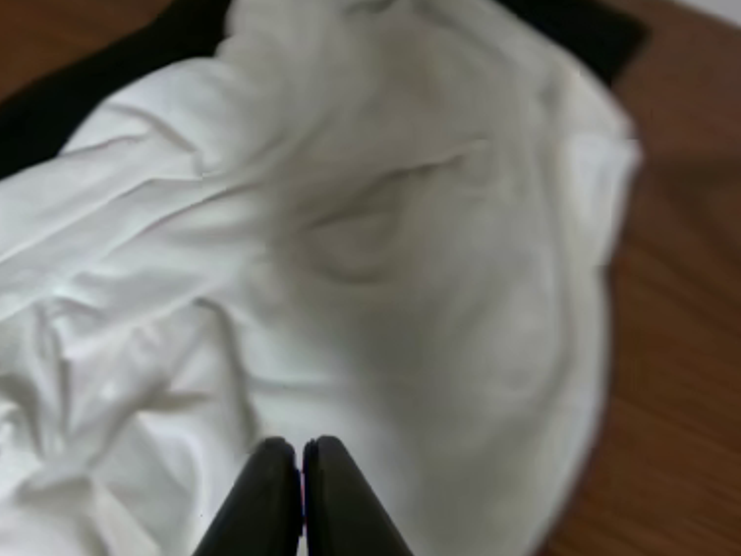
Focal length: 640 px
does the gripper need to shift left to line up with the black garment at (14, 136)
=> Yes
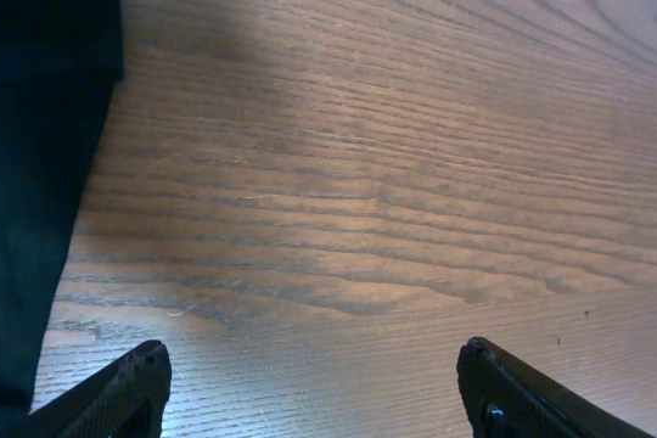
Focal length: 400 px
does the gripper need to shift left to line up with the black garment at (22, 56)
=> Yes
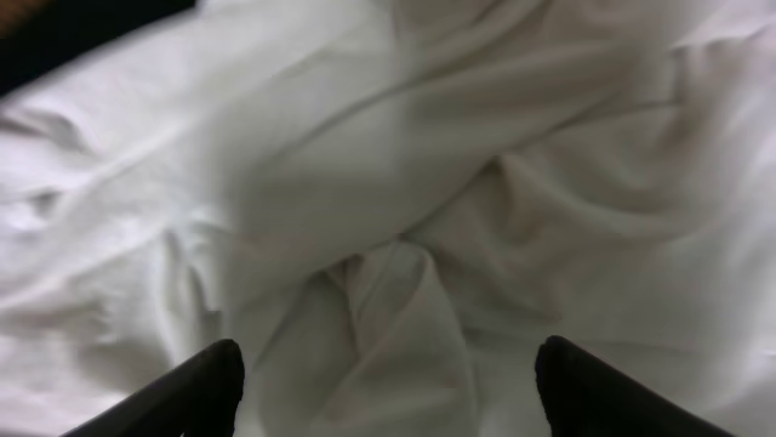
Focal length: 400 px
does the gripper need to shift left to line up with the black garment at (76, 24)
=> Yes
